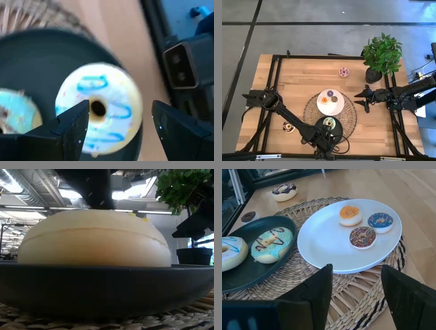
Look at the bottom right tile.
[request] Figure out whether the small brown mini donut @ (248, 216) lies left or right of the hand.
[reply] left
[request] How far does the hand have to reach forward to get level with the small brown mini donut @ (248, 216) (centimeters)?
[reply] 31.7
